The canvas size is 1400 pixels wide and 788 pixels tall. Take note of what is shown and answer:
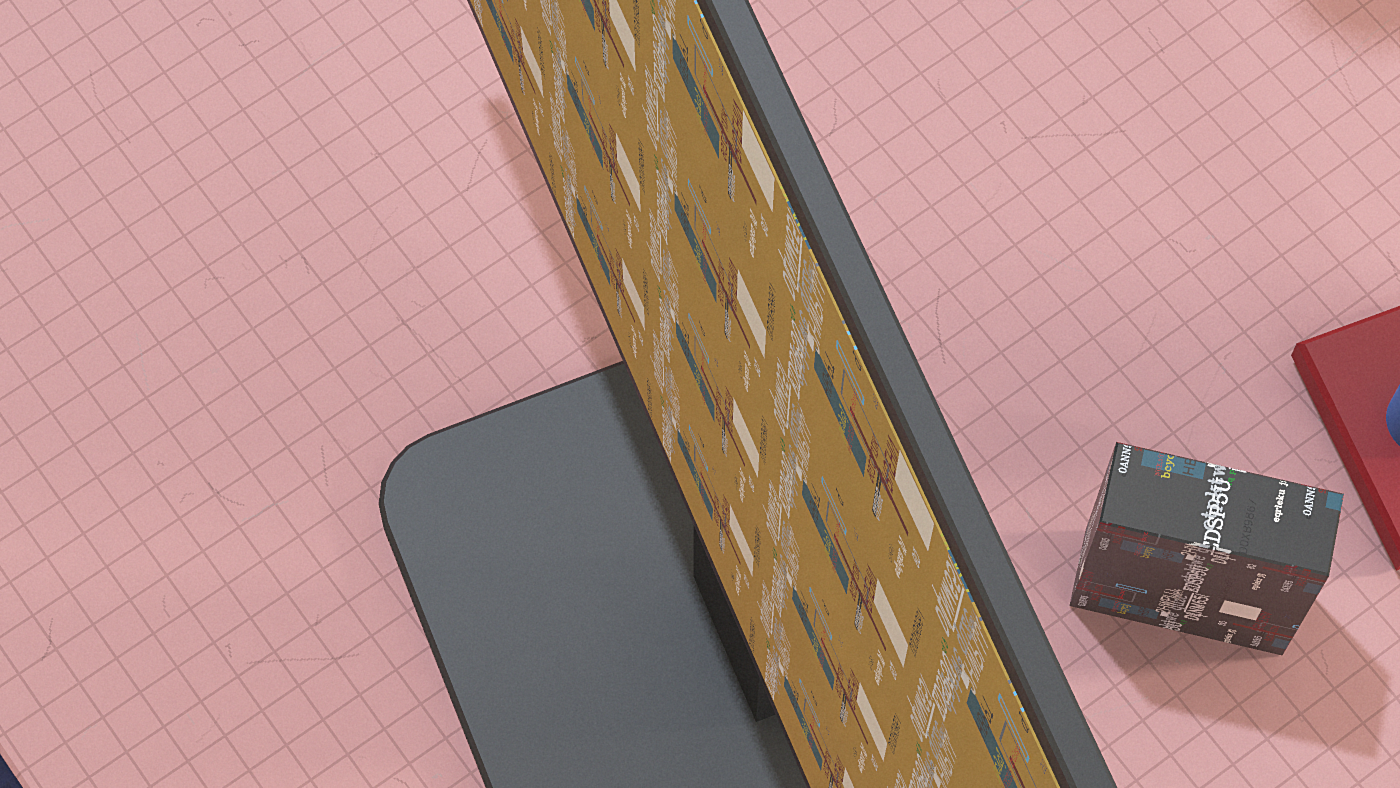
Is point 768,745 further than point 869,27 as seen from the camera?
No

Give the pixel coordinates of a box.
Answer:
(1205, 549)

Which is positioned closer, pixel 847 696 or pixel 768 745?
pixel 847 696

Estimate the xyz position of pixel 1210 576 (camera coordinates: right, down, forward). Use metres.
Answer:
(0.163, 0.058, 1.021)

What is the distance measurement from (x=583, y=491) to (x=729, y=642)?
7.9 centimetres

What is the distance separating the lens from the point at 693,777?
1.048 metres

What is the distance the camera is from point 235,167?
1.141 m

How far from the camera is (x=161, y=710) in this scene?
41.99 inches

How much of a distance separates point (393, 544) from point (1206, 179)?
318 millimetres

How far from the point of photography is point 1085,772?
1.895 ft

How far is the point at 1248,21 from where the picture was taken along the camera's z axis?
1163mm

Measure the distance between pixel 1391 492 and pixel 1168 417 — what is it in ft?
0.264

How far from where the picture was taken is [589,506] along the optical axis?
3.553 ft

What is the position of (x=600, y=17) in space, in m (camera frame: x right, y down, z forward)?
(-0.024, -0.091, 0.767)

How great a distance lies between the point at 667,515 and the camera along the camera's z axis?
1.082 m

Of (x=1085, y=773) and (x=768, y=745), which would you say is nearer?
(x=1085, y=773)

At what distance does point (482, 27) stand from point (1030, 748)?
0.458m

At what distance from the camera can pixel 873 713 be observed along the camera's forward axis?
75.5 cm
